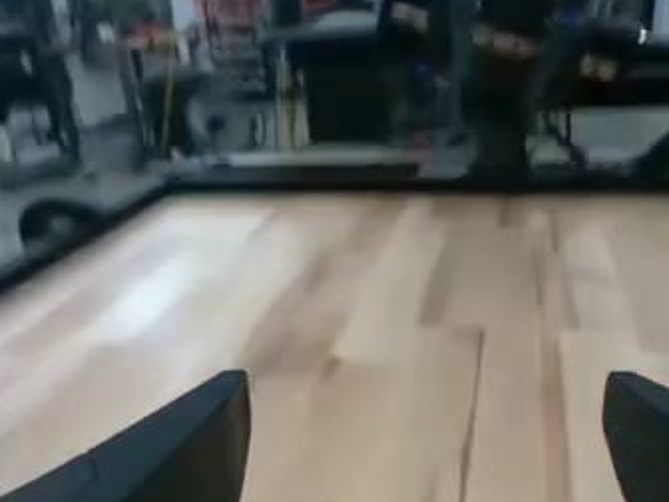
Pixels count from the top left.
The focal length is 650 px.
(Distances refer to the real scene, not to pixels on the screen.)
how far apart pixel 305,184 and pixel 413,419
47.6 cm

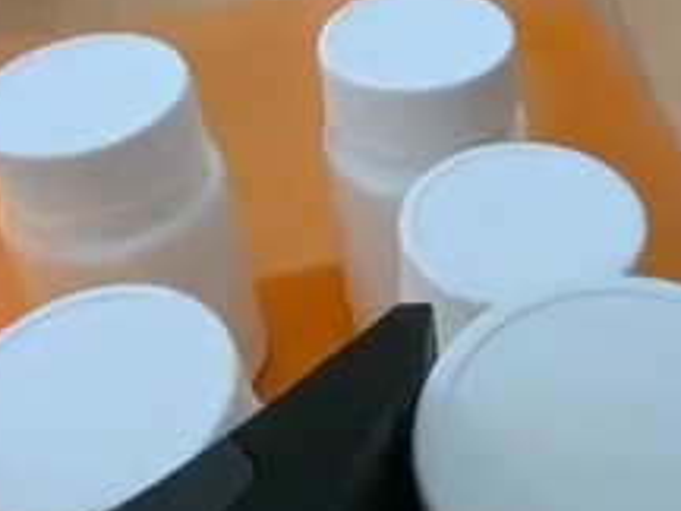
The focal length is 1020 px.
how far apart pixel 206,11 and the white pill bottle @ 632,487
29.6 cm

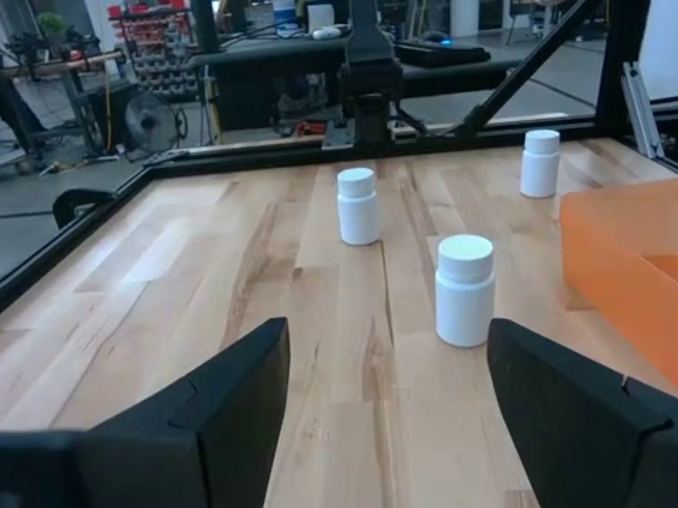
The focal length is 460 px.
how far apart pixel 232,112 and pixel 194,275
71.1 cm

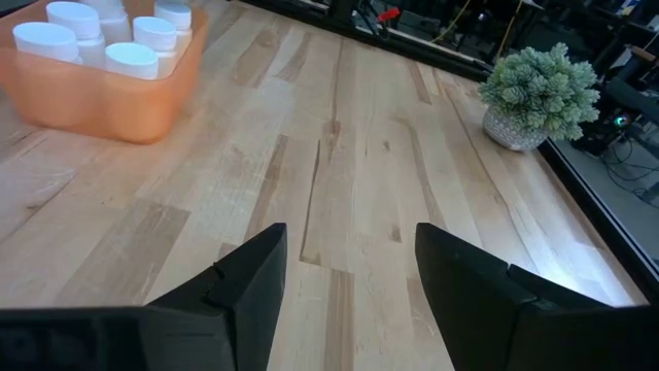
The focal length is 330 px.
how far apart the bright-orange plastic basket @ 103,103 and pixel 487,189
41.4 cm

